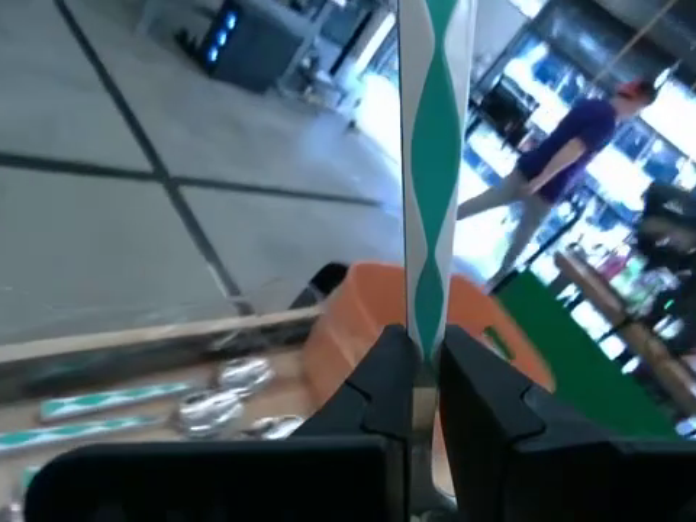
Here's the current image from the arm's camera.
How far away does the point at (x=119, y=64) sit from the point where this was shot?

Around 2.57 m

Is the point at (x=614, y=293) further away from the camera than the point at (x=52, y=295)? (yes/no)

Yes

Judging by depth only, is the point at (x=102, y=435) nearer to the viewer than the point at (x=16, y=483)? (yes/no)

No

The point at (x=26, y=51) from the point at (x=119, y=64), distance?

Around 0.48 m

How far from the point at (x=355, y=65) is the point at (x=614, y=293)?

Around 3.66 m

I need to know which is nearer the camera, the point at (x=355, y=65) or the point at (x=26, y=51).

The point at (x=26, y=51)

Tell me the distance between the point at (x=16, y=483) and the point at (x=52, y=295).

Around 1.24 m

